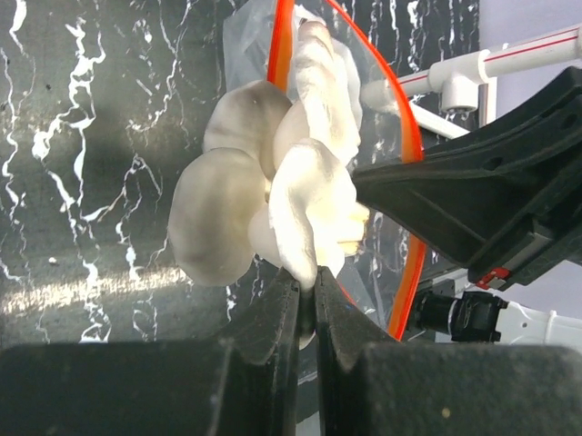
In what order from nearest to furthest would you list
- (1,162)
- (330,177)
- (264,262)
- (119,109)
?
(330,177) → (1,162) → (119,109) → (264,262)

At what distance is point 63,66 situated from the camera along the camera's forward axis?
12.39 inches

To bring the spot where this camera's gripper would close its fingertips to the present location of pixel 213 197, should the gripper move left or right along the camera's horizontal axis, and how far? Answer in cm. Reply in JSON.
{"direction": "left", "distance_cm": 3.7}

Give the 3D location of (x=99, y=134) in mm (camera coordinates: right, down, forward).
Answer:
(-158, -69, 334)

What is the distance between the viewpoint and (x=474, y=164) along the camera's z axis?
0.178 meters

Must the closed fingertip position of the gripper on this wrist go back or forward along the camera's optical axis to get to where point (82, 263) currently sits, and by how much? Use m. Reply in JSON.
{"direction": "forward", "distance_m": 0.180}

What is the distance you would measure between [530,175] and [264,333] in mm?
146

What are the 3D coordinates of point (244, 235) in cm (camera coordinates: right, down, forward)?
(-1.9, 0.7, 16.4)

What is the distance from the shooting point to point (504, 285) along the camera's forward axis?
0.197 meters

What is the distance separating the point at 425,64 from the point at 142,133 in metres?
0.489

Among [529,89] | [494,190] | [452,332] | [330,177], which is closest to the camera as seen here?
[330,177]

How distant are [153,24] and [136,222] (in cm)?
17.9

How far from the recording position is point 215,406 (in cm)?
3.3

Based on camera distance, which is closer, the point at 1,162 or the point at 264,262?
the point at 1,162

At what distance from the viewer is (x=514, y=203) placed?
6.99 inches

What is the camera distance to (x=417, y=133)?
198mm

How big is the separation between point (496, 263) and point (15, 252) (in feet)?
1.072

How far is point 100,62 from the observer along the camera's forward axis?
0.331 meters

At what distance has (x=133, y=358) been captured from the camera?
3.3 centimetres

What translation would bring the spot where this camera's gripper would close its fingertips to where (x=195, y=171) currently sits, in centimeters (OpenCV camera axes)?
(-4.5, -3.8, 1.5)

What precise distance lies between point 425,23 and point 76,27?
0.530 meters

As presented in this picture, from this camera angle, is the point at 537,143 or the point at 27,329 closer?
the point at 537,143

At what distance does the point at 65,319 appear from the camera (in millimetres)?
323

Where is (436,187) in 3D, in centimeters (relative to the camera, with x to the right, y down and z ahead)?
(7.4, -1.5, 19.5)

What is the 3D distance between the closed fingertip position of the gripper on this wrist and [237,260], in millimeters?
33

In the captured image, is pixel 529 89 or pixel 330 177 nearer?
pixel 330 177

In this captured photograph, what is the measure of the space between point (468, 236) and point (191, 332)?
0.291 metres
